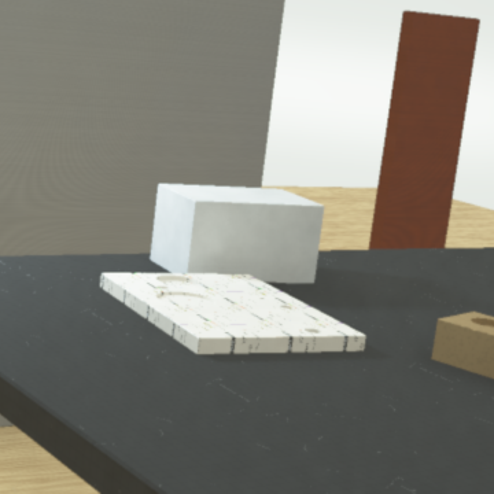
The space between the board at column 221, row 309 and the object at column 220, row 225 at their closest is 1.9 cm.
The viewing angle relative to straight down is 79°.
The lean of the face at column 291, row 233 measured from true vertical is 0°.
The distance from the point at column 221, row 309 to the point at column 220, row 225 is 16.8 cm.
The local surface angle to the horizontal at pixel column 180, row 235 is 90°.
